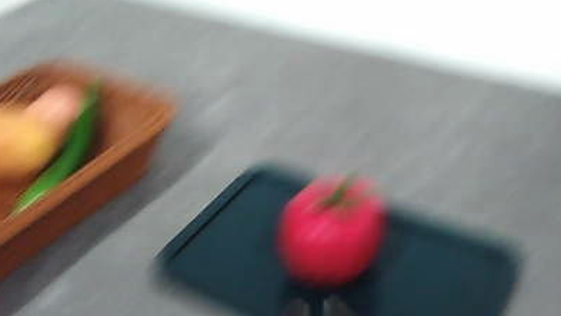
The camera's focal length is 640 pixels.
Hey, in this wrist-cam shot, is the dark tray at [433, 295] down or up from the tomato at [331, 225]?
Answer: down
Is the tomato at [331, 225] too wide for the robot's fingers, which open to 180 mm? Return a boolean.
Answer: False
So in this shot, is the dark tray at [433, 295] right or left of the tomato at [331, 225]?
Answer: right
